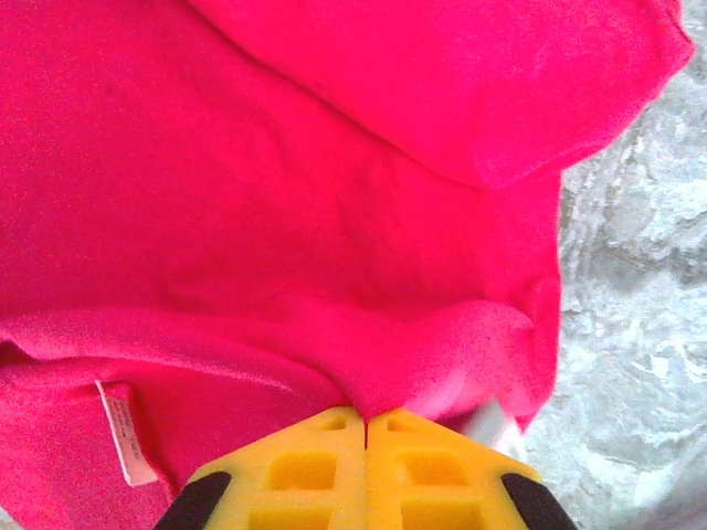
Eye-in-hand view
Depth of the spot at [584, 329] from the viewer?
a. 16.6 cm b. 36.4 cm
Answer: b.
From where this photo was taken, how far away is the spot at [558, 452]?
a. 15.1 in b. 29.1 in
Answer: a.
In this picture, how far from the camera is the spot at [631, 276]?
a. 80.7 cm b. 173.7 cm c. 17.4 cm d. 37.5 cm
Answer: d.
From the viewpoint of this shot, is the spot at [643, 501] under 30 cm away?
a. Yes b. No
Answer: b.
